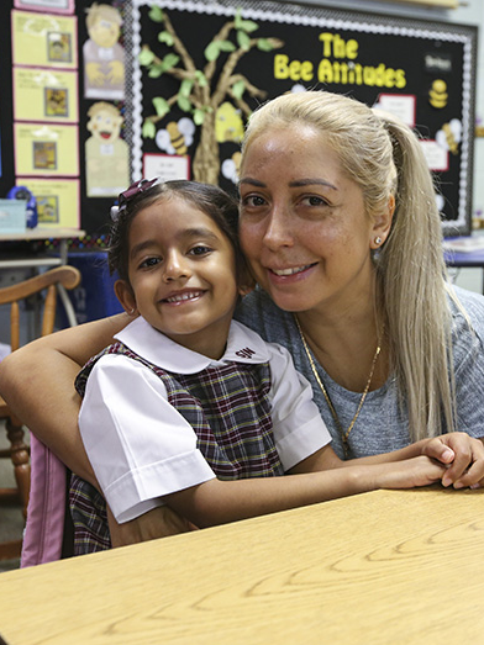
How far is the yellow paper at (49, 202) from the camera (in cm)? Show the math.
Opposite edges: (16, 184), (80, 184)
Real span ≈ 32.7 cm
Span in the image = 80 − 16 = 64 px
Focal length ≈ 830 px
Distance from the camera = focal length × real span ÷ span in the image = 830 × 32.7 ÷ 64 = 424.1 cm
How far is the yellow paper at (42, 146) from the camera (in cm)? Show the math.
Opposite edges: (13, 149), (79, 149)
Real span ≈ 33.2 cm
Span in the image = 79 − 13 = 66 px
Distance from the camera = focal length × real span ÷ span in the image = 830 × 33.2 ÷ 66 = 417.5 cm
